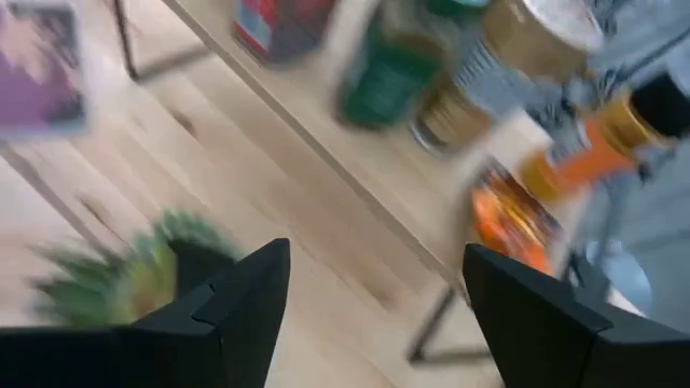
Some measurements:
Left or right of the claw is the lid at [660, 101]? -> right
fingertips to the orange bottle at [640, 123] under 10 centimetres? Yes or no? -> no
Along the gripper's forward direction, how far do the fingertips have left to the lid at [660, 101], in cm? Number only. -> 11.5
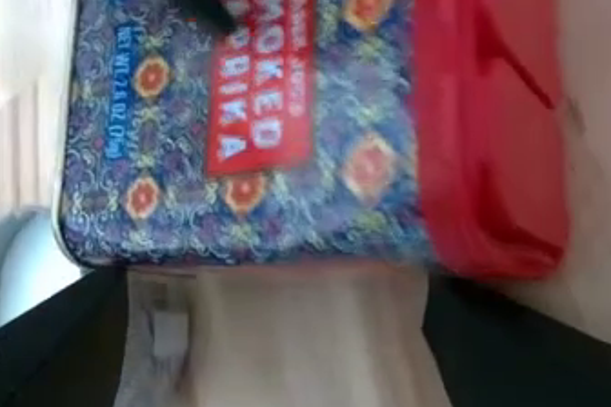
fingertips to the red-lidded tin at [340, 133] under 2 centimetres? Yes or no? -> no
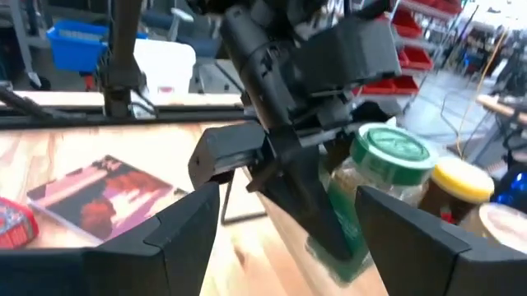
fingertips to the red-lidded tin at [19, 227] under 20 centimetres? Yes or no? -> no
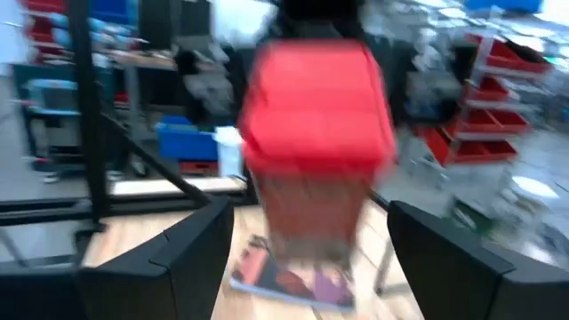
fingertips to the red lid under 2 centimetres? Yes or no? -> no
